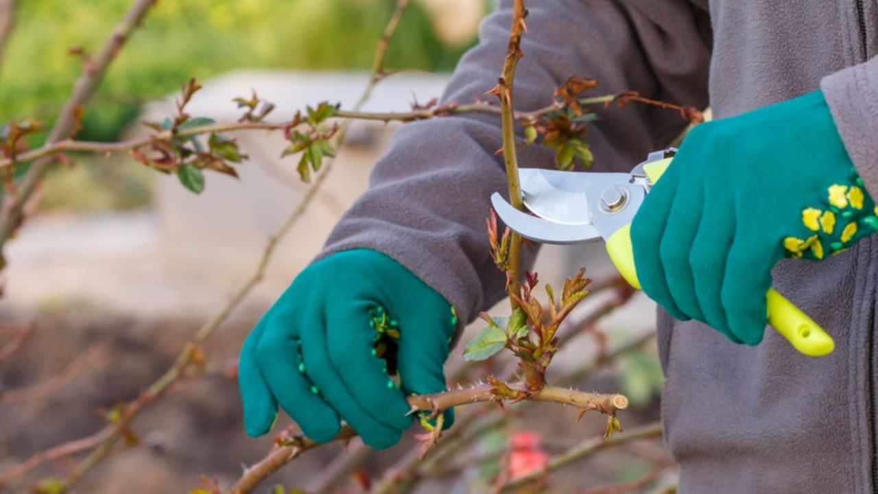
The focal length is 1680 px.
need distance the pruning shears at (612, 224) to the metal blade at (565, 193)
(A) 77 millimeters
(B) 48 millimeters
Answer:
B
Along the viewing direction, how far away is the pruning shears?
(A) 444 millimeters
(B) 917 millimeters
(C) 104 millimeters
(D) 215 millimeters
Answer:
B
Please compute the straight-line distance between pixel (664, 76) and the green gardening glove at (347, 350).
(A) 1037 millimeters
(B) 309 millimeters
(C) 566 millimeters
Answer:
B
How far is the stem with thorn at (431, 405) from me, looking through this camera?
(A) 419 millimeters
(B) 628 millimeters
(C) 941 millimeters
Answer:
C
Find the depth of the metal blade at (565, 193).
(A) 955 millimeters
(B) 1856 millimeters
(C) 253 millimeters
(D) 492 millimeters
Answer:
A
